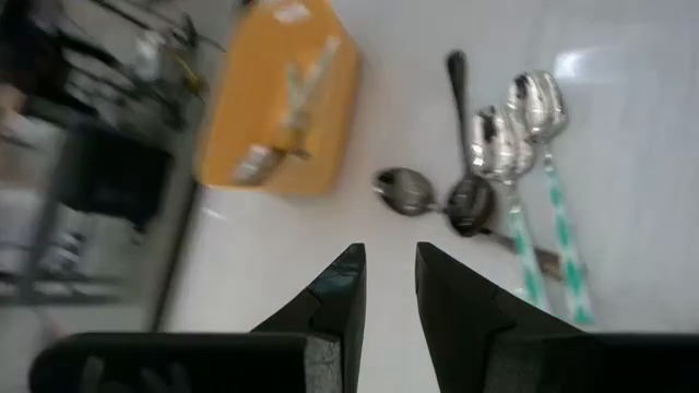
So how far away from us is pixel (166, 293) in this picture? Approximately 51.1 centimetres.
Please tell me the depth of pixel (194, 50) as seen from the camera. Approximately 265.7 centimetres.
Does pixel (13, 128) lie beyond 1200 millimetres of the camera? Yep.
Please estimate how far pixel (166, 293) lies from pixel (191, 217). Approximately 11.4 centimetres.
